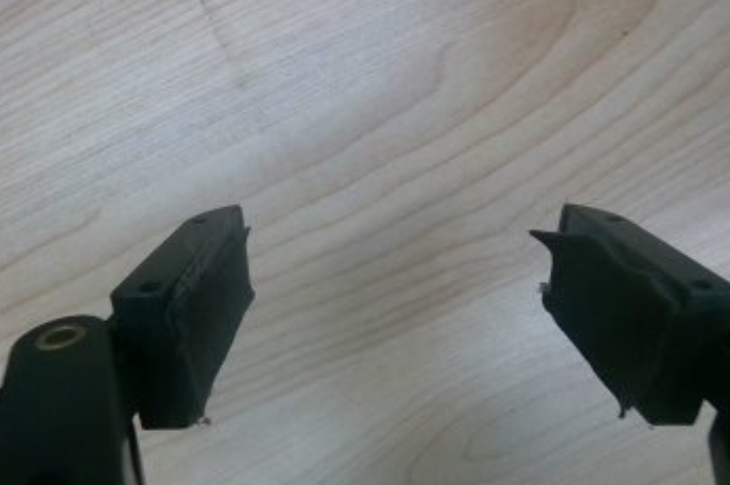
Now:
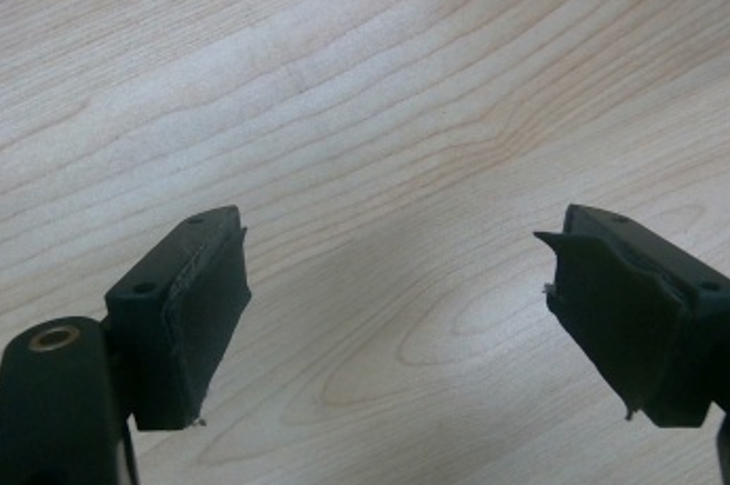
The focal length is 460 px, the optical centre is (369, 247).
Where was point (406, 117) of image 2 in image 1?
[421, 228]
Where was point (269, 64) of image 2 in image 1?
[280, 171]
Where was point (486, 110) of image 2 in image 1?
[508, 221]
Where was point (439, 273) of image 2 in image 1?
[453, 394]
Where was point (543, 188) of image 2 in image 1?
hidden
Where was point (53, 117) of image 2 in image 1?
[67, 226]
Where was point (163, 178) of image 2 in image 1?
hidden
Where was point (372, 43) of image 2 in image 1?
[387, 148]
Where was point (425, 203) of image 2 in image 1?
[439, 320]
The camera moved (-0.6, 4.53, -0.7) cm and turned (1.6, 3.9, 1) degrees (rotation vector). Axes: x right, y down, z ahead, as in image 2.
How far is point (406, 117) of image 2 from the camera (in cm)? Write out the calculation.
In image 1: (421, 228)
Lens distortion: small
Without the rotation = (421, 228) rotated by (-1.6, -3.9, -1) degrees = (389, 240)
Parallax in y = 240 − 117 = 123 px
Pixels from centre = 240 − 247 = -7 px
Depth = (focal length × move down − pixels from centre × move ahead) / parallax = (460 × 4.53 − (-7) × (-0.7)) / 123 = (2083.8 − 4.9) / 123 = 2078.9 / 123 = 16.9 cm
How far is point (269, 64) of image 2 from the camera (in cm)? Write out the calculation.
In image 1: (280, 171)
Lens distortion: small
Without the rotation = (280, 171) rotated by (-1.6, -3.9, -1) degrees = (246, 185)
Parallax in y = 185 − 64 = 121 px
Pixels from centre = 185 − 247 = -62 px
Depth = (focal length × move down − pixels from centre × move ahead) / parallax = (460 × 4.53 − (-62) × (-0.7)) / 121 = (2083.8 − 43.4) / 121 = 2040.4 / 121 = 16.9 cm
